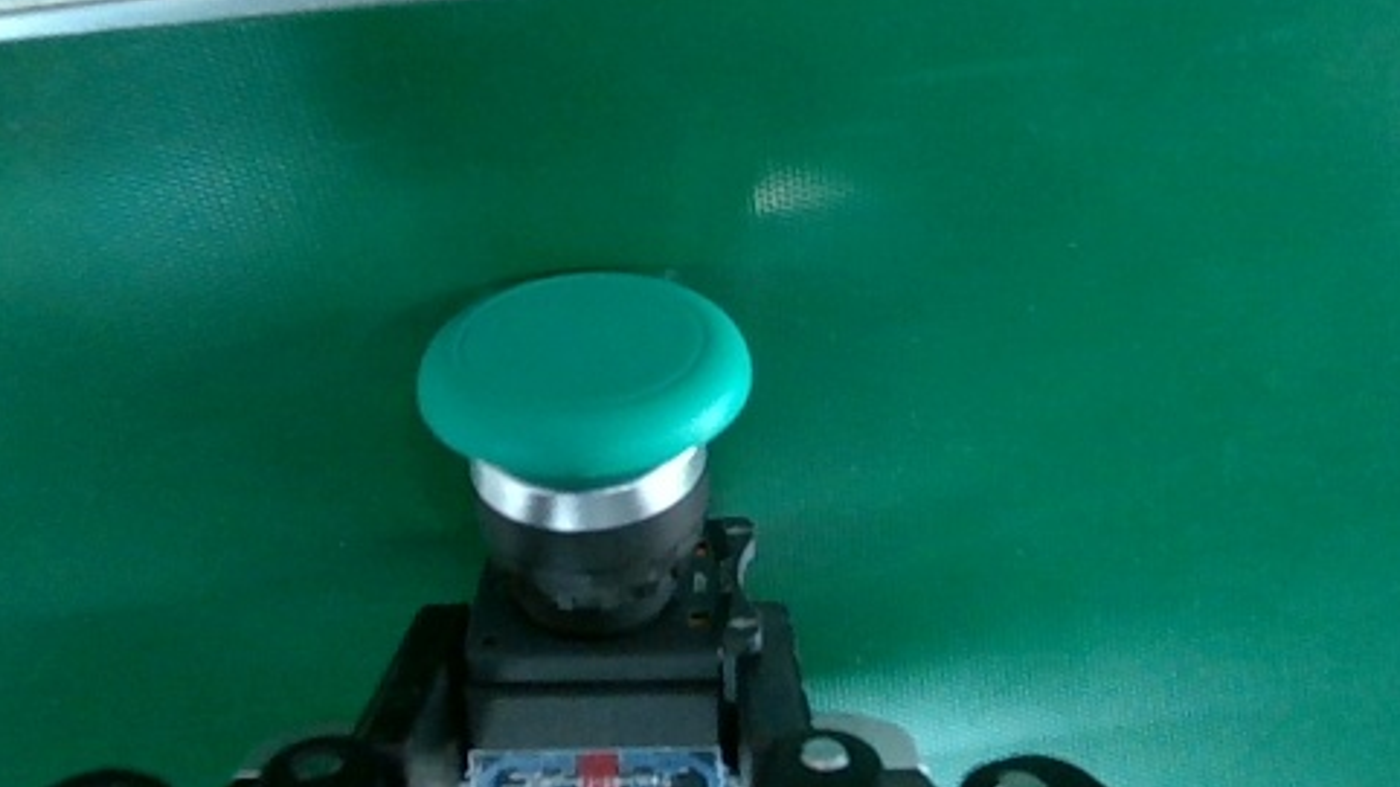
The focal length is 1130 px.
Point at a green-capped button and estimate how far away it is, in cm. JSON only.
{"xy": [585, 378], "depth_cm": 12.5}
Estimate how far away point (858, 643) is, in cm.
16.5
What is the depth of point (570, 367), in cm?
12.6
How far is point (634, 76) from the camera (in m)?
0.133
